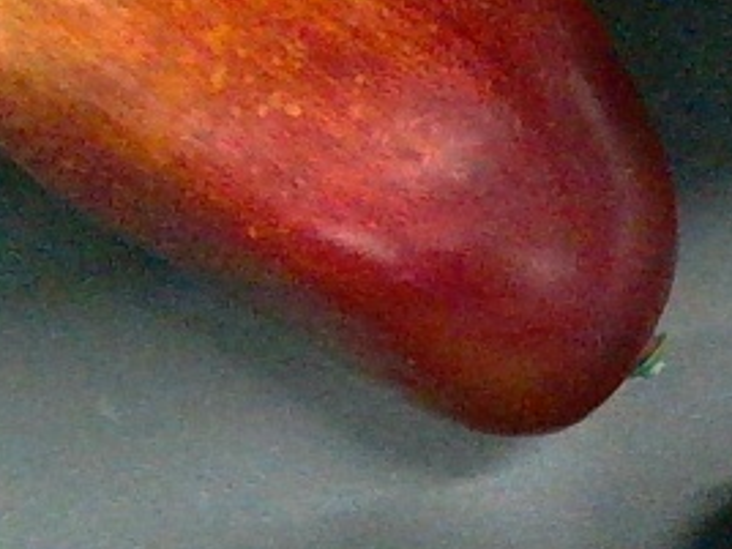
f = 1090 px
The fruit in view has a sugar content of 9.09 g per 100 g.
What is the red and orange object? It looks like a mango.
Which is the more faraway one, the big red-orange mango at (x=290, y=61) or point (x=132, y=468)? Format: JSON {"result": "point (x=132, y=468)"}
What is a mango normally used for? It is normally eaten as a fruit.
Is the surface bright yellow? No, it's grey.
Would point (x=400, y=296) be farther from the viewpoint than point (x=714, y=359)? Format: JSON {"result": false}
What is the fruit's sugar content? The fruit's sugar content is 9.09 g per 100 g.
